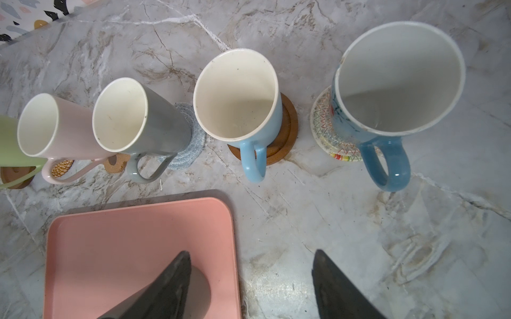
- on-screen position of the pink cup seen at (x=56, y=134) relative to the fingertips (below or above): above
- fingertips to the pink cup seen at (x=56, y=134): left: 24.5 cm, up: 1.0 cm, forward: 15.7 cm
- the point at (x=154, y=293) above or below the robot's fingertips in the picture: below
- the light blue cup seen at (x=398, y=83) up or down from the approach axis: up
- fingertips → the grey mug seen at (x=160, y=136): 18.1 cm
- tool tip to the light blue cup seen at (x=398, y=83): 20.4 cm
